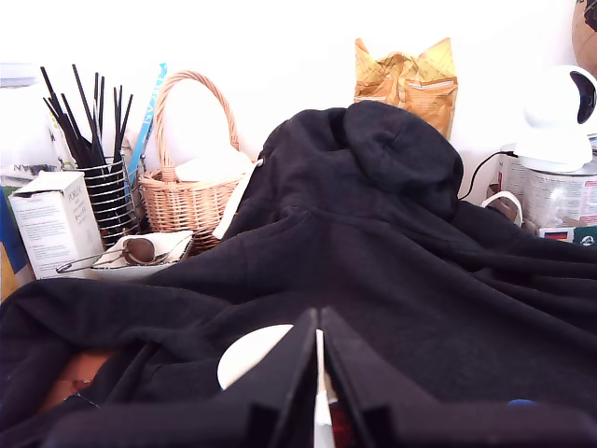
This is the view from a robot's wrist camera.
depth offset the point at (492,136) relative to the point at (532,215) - 15.7 cm.
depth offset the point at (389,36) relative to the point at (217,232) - 12.1 cm.
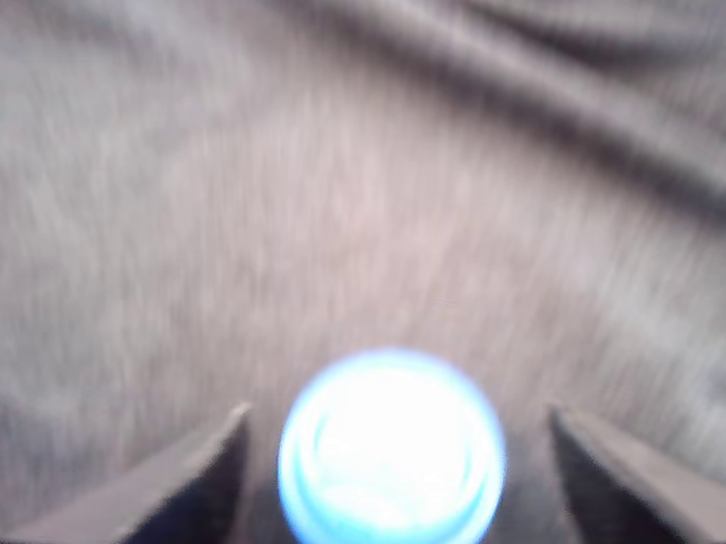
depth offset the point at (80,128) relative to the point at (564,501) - 6.9 cm.
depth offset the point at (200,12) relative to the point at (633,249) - 5.9 cm.
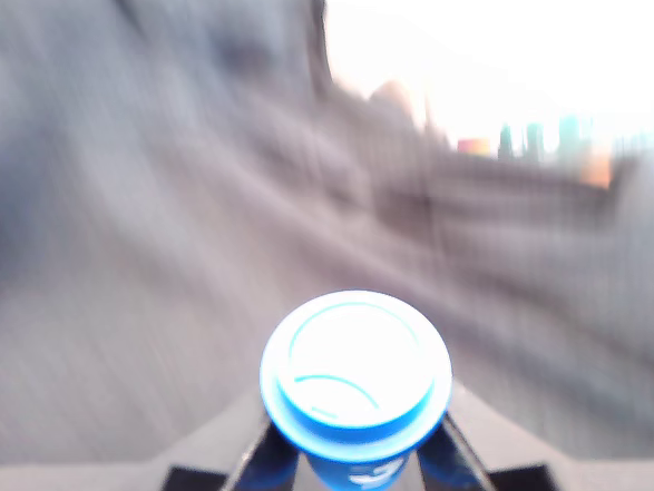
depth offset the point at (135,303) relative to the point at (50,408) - 5.4 cm.
